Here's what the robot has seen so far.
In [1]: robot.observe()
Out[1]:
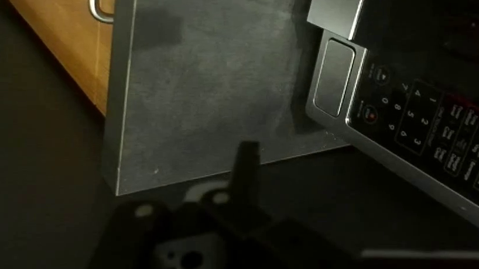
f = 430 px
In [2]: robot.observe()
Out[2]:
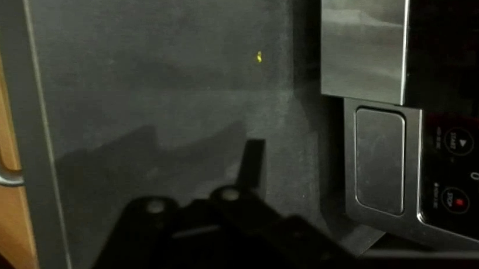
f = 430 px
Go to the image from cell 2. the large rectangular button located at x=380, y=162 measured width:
3 cm
